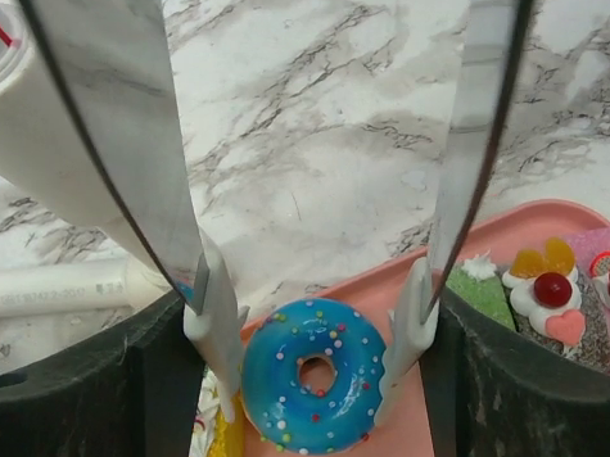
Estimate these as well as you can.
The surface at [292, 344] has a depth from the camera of 206 mm.
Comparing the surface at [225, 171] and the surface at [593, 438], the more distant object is the surface at [225, 171].
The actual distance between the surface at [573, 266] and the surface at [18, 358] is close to 279 mm.
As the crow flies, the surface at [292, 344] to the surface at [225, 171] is 134 mm.
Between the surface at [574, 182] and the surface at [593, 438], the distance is 249 mm.
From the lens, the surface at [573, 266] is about 188 mm away.
